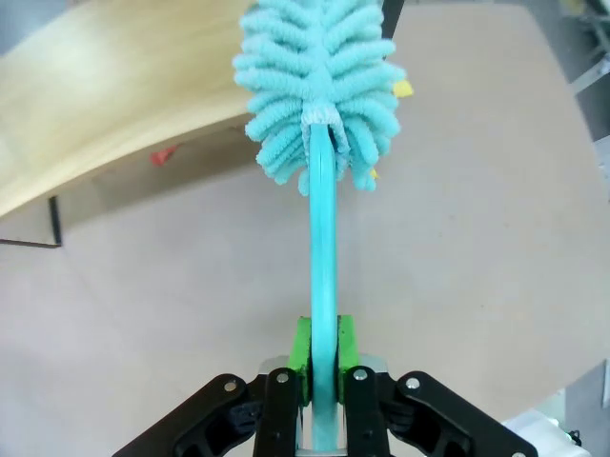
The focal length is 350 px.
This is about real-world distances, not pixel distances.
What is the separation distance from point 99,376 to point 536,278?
58.5 centimetres

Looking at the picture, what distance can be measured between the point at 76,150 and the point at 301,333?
0.747ft

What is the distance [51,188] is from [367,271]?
0.32 m

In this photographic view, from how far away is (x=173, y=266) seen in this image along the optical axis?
0.38m

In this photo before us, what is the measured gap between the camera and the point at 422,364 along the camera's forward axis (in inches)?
14.54

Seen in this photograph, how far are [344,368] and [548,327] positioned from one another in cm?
41.7

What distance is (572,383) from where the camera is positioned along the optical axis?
14.35 inches

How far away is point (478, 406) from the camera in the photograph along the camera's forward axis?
14.35 inches

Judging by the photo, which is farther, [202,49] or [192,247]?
[192,247]

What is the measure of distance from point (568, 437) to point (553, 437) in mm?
31

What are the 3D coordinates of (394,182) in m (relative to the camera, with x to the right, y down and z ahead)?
(0.104, -0.062, 0.384)

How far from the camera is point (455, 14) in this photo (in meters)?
0.40

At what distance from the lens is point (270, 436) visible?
79 mm

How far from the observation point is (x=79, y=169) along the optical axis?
22.2cm

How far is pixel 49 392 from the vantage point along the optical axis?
0.37m

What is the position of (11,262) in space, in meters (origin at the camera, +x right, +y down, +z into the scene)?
(-0.438, 0.039, 0.381)

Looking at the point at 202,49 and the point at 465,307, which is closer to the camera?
the point at 202,49

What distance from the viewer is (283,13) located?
0.392 feet

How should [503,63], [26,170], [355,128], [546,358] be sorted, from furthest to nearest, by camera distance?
1. [503,63]
2. [546,358]
3. [26,170]
4. [355,128]

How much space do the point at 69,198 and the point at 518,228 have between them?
0.59 metres

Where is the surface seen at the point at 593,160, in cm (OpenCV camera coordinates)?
(44.6, -11.7, 38.5)

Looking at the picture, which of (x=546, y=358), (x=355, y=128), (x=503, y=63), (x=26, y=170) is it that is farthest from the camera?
(x=503, y=63)

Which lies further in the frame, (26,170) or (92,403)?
(92,403)
